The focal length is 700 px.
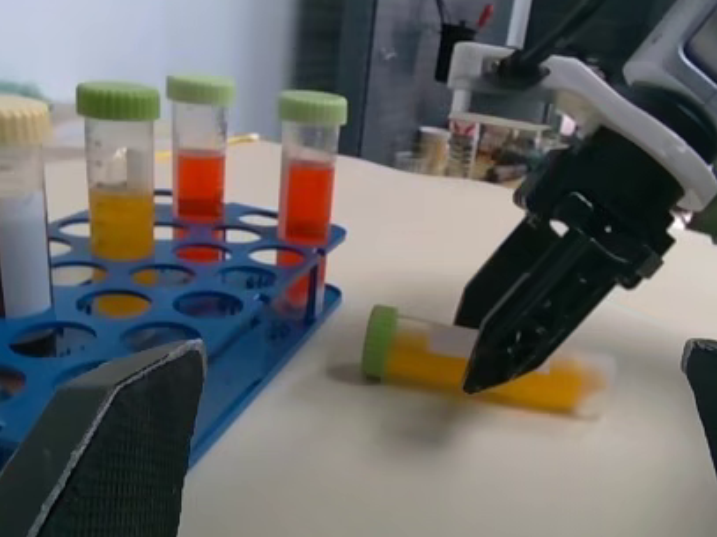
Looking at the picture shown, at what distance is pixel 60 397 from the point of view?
0.076 m

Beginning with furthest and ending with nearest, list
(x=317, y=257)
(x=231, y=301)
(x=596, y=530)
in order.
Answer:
(x=317, y=257)
(x=231, y=301)
(x=596, y=530)

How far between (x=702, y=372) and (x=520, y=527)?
0.538 ft

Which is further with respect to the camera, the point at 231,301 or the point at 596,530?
the point at 231,301

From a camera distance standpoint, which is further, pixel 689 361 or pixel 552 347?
pixel 552 347

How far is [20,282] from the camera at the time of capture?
24.9 centimetres

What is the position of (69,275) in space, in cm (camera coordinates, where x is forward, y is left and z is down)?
(31.0, 12.7, 0.3)

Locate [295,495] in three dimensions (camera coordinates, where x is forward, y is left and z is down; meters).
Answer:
(0.243, 0.022, 0.081)

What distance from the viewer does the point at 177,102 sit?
0.360 metres

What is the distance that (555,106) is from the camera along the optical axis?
0.910 ft

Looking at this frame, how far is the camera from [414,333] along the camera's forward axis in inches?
12.54

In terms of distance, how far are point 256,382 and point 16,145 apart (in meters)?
0.135

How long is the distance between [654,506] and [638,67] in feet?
0.558

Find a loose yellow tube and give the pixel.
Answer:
[534,389]

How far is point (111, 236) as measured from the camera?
31.5 cm

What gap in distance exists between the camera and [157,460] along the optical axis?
0.084 meters

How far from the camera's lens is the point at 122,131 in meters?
0.298

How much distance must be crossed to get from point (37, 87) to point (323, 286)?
2.018ft
